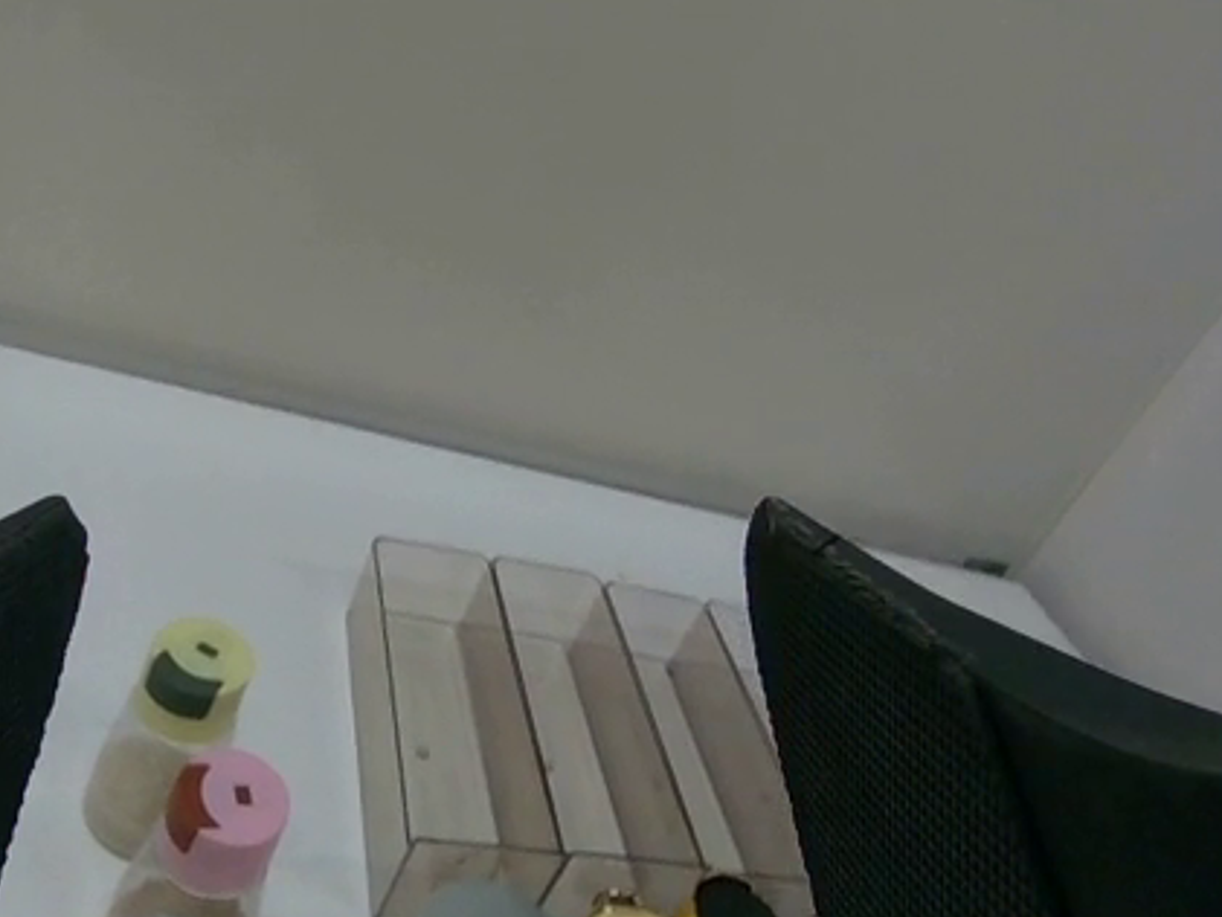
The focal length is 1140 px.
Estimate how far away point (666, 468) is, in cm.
101.2
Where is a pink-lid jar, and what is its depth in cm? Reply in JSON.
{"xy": [184, 909], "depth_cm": 44.7}
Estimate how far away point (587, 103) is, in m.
0.812
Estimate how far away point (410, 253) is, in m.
0.859
